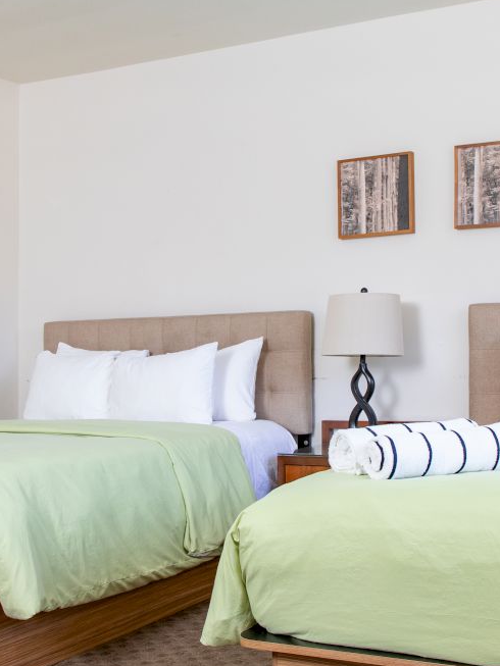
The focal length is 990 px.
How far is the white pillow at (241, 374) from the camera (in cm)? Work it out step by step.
Endpoints: (242, 341), (234, 422)
Actual size ≈ 37.1 cm
Size in pixels = √((242 − 234)² + (422 − 341)²) = 81 px
Depth = focal length × actual size ÷ size in pixels = 990 × 37.1 ÷ 81 = 453.4 cm
